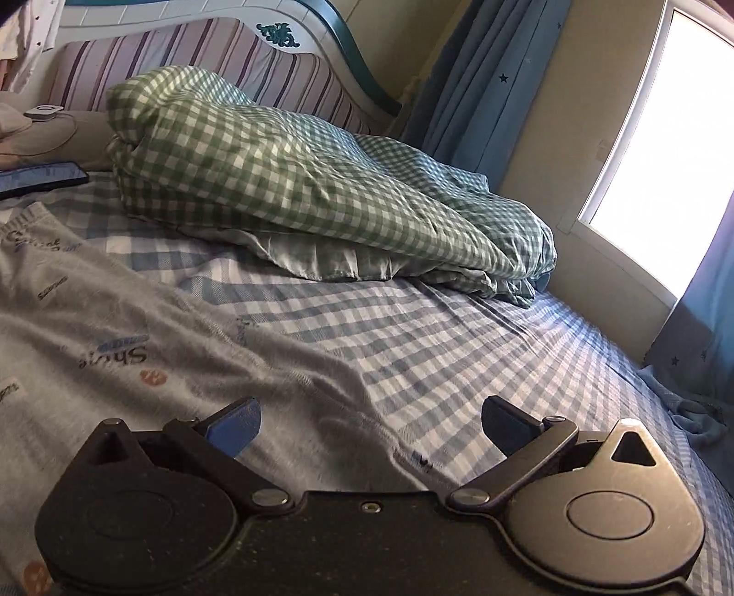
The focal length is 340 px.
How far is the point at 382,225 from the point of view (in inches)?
16.39

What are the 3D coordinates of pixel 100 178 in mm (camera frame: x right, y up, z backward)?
(-390, 198, -347)

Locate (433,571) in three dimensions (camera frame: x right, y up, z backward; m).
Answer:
(0.009, -0.038, -0.040)

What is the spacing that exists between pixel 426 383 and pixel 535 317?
52.1 cm

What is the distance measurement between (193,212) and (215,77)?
32.8cm

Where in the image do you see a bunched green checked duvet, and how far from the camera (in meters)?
[298, 193], 0.355 meters

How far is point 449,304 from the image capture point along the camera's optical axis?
516 mm

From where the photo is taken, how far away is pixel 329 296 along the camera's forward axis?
366 mm

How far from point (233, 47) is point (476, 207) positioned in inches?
30.78

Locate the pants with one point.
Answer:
(114, 330)

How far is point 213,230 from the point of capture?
33.1 centimetres

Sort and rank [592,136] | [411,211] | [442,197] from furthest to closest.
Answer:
1. [592,136]
2. [442,197]
3. [411,211]

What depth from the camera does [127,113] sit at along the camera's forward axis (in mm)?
219

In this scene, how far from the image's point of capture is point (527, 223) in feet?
2.269

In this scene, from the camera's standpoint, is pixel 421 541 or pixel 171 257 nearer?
pixel 421 541

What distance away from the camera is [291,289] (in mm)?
345

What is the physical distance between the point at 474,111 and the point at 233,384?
50.18 inches

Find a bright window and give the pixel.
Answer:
(656, 151)

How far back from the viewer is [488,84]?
3.289 feet

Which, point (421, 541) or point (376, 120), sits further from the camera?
point (376, 120)
